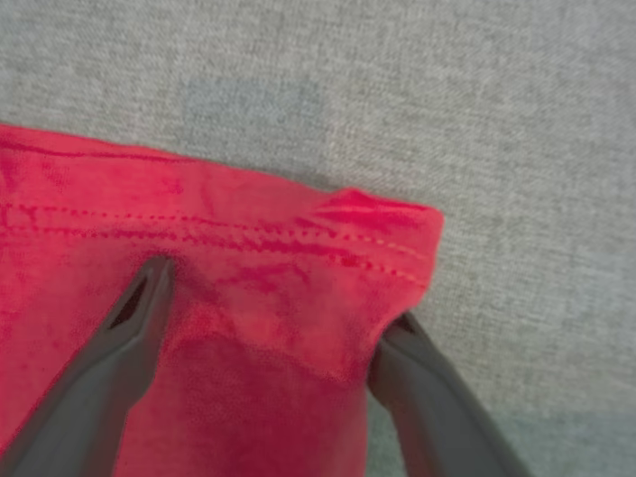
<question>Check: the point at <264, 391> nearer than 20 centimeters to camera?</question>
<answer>yes</answer>
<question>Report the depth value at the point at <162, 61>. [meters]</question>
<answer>0.111 meters</answer>
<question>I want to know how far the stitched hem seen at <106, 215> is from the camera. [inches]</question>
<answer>4.3 inches</answer>
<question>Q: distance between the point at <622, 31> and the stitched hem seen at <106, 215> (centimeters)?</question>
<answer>13.1 centimeters</answer>
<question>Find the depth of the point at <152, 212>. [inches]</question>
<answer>4.3 inches</answer>
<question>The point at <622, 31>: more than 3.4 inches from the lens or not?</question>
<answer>yes</answer>
